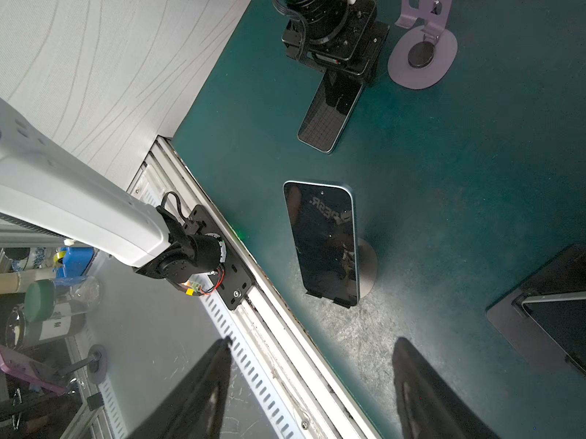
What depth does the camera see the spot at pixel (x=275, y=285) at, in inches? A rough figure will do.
16
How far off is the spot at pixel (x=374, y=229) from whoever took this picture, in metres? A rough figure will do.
0.33
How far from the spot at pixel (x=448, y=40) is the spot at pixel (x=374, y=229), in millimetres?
253
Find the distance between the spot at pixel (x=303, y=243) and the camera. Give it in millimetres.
265
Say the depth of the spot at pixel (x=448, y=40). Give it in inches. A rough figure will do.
12
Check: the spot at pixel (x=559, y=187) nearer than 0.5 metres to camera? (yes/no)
yes
